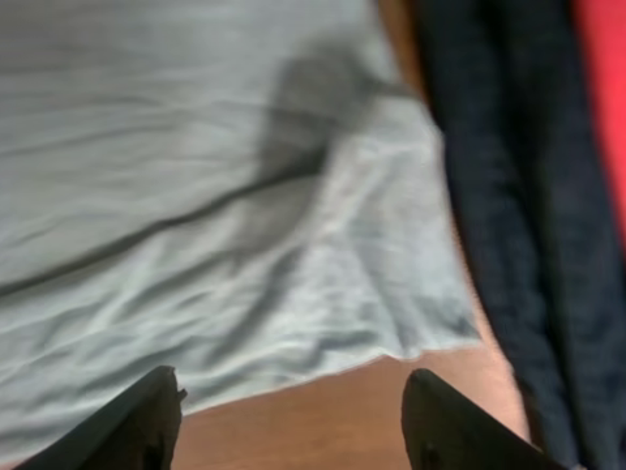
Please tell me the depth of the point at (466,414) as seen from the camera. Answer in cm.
7.1
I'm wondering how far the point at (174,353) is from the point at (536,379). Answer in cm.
19.0
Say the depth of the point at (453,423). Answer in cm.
7.0
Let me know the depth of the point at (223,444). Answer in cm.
25.2
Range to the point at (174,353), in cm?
23.1
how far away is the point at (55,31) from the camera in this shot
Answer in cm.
18.1
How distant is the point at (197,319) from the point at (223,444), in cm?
8.6
